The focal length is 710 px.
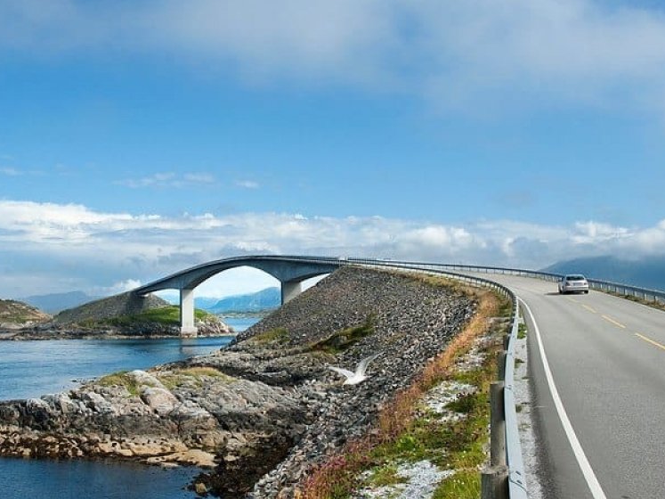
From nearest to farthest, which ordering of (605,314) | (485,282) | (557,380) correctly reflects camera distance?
1. (557,380)
2. (605,314)
3. (485,282)

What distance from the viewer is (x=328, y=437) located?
21.6 m

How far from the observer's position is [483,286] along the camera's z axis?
57.2 m

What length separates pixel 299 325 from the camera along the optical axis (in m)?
66.6

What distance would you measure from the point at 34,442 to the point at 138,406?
4.41 m

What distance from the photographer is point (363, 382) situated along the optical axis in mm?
33990

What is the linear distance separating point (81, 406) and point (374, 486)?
22.4 meters

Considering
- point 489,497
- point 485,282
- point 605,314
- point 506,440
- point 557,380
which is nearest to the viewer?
point 489,497

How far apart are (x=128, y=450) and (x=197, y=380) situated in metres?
7.22

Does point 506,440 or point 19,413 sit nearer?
point 506,440

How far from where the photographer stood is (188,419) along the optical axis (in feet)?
96.4

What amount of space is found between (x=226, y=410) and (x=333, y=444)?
471 inches

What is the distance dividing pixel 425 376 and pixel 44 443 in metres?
16.8

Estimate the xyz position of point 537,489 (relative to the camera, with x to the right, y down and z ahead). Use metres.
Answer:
(2.50, 2.95, 9.03)

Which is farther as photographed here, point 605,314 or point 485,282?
point 485,282

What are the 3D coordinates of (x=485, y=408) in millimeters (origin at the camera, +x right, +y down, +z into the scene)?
(2972, 3121, 14273)

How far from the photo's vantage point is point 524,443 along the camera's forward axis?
37.2ft

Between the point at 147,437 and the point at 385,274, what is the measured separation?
52330 millimetres

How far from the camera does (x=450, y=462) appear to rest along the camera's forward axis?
36.4 ft

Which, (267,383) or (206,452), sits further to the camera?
(267,383)

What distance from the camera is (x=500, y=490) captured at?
17.6ft

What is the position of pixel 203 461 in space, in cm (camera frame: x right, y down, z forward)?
(-478, 784, 2593)

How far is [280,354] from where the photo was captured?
53.9 metres
